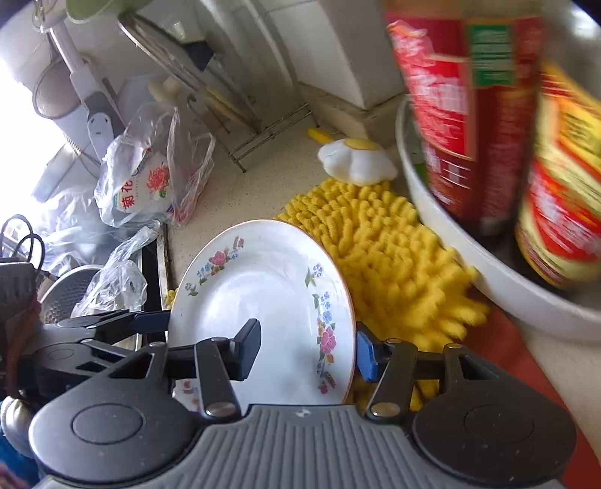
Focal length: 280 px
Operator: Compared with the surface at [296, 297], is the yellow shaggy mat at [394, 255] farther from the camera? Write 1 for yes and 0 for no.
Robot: 1
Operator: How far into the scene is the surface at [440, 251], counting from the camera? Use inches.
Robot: Estimated at 6.3 inches.
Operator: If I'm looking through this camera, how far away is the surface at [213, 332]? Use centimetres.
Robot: It's roughly 19.5 centimetres from the lens.
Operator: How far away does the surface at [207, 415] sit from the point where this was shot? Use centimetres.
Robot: Somewhere near 5.5 centimetres.
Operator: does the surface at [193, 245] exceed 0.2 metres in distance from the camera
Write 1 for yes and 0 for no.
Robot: 1
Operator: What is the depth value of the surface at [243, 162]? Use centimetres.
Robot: The depth is 37.4 centimetres.
